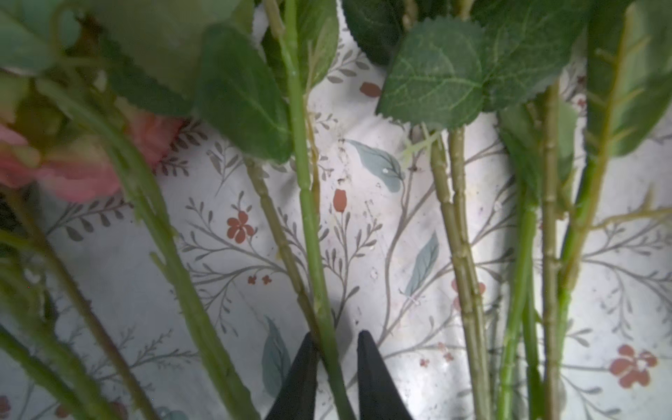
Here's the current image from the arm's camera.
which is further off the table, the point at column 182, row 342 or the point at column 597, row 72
the point at column 597, row 72
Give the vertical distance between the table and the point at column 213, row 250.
around 0.0 cm
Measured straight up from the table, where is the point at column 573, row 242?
around 2.0 cm
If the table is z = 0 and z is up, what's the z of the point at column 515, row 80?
around 3.0 cm
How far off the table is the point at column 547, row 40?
around 3.2 cm
